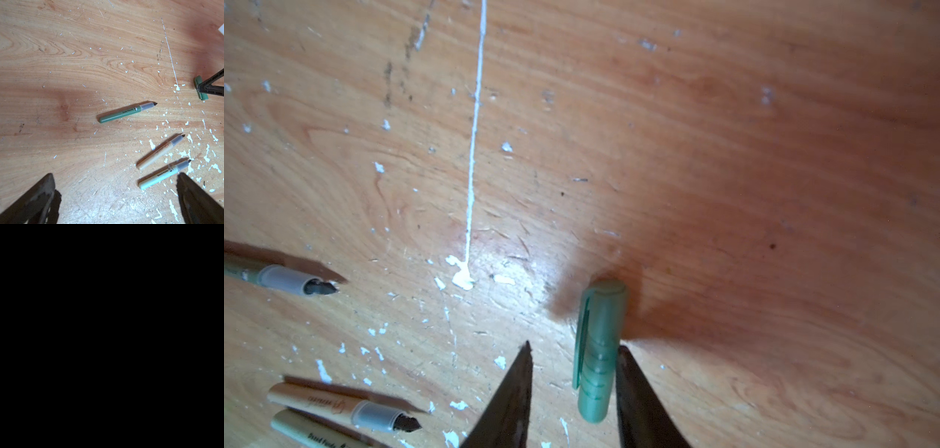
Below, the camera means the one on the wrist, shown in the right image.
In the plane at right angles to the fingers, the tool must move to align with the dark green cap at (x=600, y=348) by 1.1 centimetres right and 0.4 centimetres up.
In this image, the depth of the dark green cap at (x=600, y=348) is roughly 9.3 centimetres.
